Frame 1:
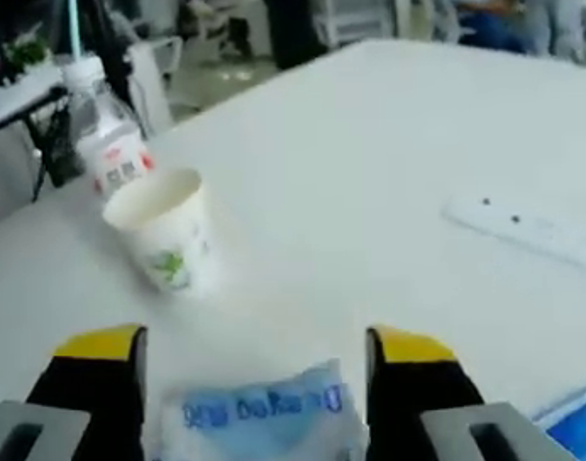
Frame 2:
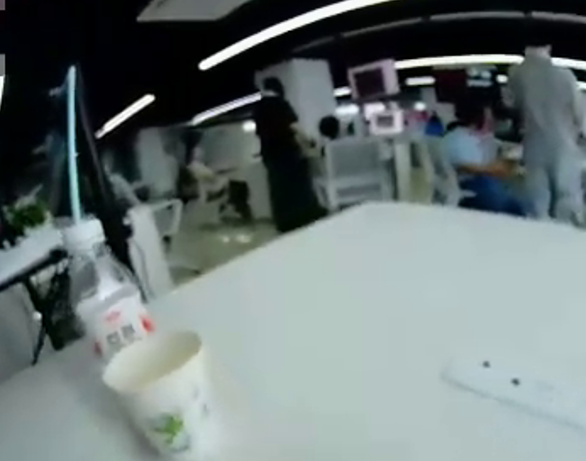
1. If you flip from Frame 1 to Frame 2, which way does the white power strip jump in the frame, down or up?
down
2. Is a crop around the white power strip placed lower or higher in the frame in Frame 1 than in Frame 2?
higher
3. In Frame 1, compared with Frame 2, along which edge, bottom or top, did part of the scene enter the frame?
bottom
